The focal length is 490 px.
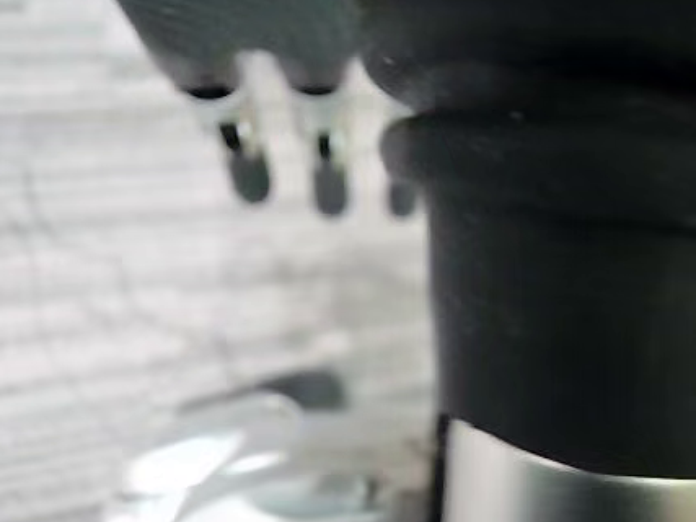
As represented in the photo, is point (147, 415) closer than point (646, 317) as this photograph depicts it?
No

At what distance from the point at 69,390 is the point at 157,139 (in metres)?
0.304

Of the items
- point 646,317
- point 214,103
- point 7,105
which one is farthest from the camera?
point 7,105

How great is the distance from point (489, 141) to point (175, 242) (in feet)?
1.849

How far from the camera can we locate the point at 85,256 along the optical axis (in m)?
0.566

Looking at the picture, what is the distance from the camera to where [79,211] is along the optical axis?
576mm

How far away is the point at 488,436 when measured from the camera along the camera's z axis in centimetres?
7.6

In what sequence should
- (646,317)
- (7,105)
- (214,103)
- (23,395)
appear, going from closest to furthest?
(646,317) < (214,103) < (23,395) < (7,105)

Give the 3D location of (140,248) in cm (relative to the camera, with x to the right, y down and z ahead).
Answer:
(-23.8, -1.3, 57.8)

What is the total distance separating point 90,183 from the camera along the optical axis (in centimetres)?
58.4

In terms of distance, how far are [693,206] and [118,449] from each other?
0.591 metres

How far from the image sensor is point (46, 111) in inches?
23.34

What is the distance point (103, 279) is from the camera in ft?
1.850

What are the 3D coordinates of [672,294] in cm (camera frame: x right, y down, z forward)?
(4.1, 0.4, 6.4)

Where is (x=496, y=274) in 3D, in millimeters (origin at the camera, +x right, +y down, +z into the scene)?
(21, 2, 72)

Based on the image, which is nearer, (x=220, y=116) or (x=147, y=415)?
(x=220, y=116)

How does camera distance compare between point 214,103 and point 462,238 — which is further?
point 214,103

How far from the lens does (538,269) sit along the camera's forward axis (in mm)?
68

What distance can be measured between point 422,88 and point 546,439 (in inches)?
2.15

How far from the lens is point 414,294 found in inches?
24.64

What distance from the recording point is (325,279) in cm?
60.9

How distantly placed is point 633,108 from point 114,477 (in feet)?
1.962

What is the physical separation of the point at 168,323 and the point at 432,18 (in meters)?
0.551
